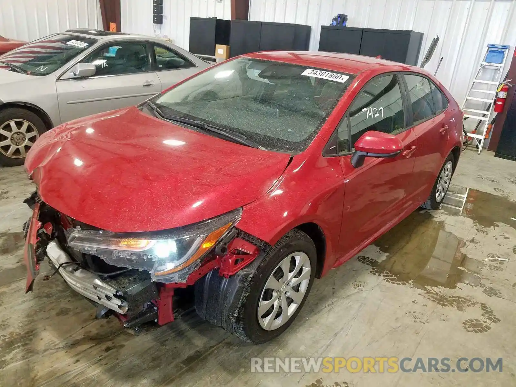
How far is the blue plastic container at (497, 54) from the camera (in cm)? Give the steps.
Endpoints: (483, 61), (509, 46)
True span: about 45.8 cm
Span in pixels = sqrt((509 - 483)^2 + (61 - 46)^2) = 30 px
Focal length: about 390 px
Depth = focal length * true span / span in pixels = 390 * 45.8 / 30 = 595.4 cm
